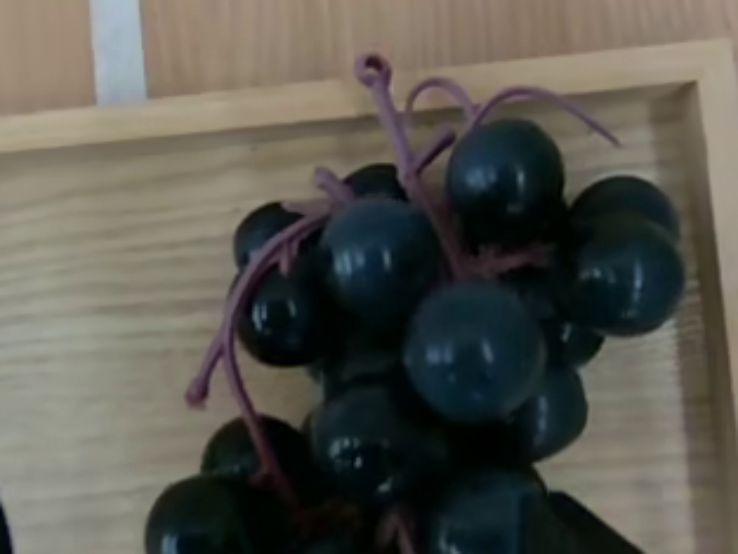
> Which is nearer to the camera, would you say: point (425, 255) or point (88, 479)?
Point (425, 255).
> what is distance of point (435, 154) to the camera
17.2cm.
> How far back from the lens is point (493, 545)?
13.8cm.
> From the camera's point of view, is point (111, 401) more than 40cm away?
No.
> Of point (83, 368) and point (470, 253), which has the smaller depth?
Point (470, 253).
> What's the spatial distance between point (425, 255) and point (88, 479)?
10.0cm.
